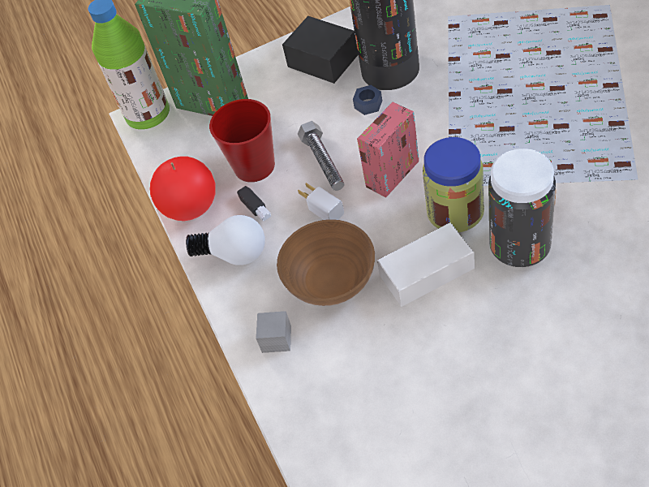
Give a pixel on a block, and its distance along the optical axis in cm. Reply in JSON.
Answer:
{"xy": [273, 332], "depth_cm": 94.5}

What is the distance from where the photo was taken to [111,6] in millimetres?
1068

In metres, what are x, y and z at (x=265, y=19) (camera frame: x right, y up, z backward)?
(-0.157, 0.597, -2.448)

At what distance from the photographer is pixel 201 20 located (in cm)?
104.5

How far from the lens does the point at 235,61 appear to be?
3.743ft

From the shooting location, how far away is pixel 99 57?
1102 mm

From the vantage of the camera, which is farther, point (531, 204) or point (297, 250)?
point (297, 250)

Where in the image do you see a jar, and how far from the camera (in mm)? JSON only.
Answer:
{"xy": [453, 183], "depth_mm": 950}

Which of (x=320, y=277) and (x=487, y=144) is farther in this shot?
(x=487, y=144)

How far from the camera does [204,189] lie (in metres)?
1.050

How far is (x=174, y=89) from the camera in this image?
1.175 m

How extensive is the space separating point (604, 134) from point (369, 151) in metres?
0.285

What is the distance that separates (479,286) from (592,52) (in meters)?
0.378

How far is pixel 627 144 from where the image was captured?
1057 millimetres

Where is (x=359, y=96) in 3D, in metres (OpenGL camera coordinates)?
(0.044, 0.185, -1.152)

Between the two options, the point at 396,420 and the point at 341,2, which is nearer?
the point at 396,420

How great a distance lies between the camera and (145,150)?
117.2cm

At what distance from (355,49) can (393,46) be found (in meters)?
0.102

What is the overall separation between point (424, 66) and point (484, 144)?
0.516 ft
